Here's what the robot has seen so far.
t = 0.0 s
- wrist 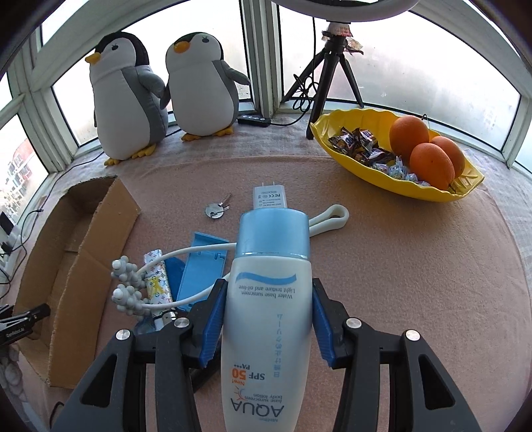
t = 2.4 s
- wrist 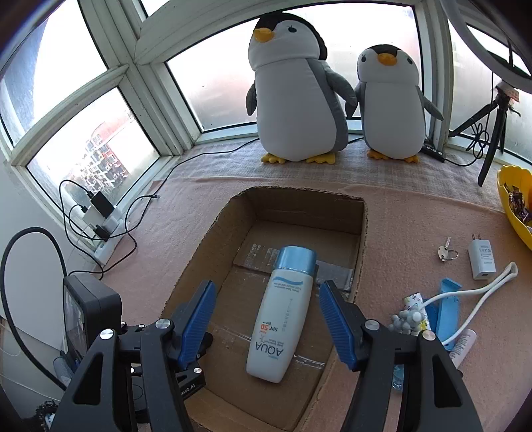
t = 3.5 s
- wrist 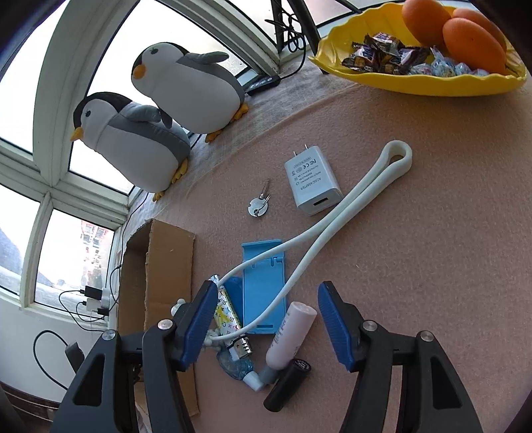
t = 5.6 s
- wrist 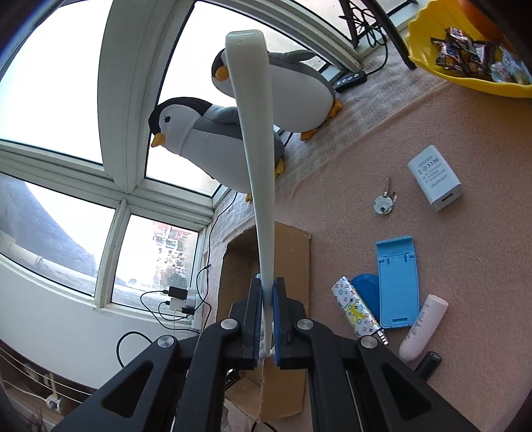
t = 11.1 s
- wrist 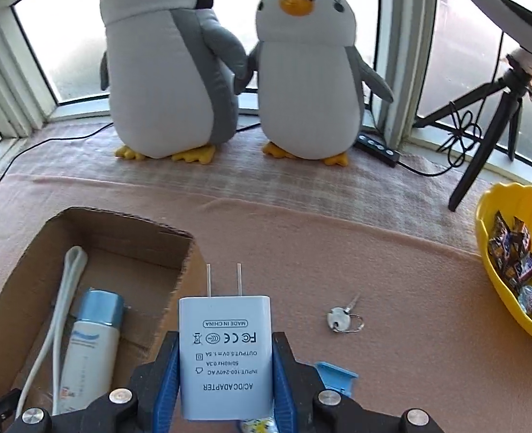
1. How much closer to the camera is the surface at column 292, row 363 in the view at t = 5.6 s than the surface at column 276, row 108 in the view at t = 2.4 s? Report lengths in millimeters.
244
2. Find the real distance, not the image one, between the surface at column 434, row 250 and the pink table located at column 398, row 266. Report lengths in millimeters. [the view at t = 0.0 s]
62
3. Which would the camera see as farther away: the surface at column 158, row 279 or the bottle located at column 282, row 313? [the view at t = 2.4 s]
surface at column 158, row 279
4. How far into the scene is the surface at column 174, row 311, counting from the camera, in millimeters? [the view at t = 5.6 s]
627
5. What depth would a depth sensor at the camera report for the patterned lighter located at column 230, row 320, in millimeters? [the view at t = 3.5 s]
160
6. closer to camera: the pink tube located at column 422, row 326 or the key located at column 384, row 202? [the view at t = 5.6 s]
pink tube
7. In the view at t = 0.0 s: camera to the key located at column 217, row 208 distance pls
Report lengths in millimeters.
234
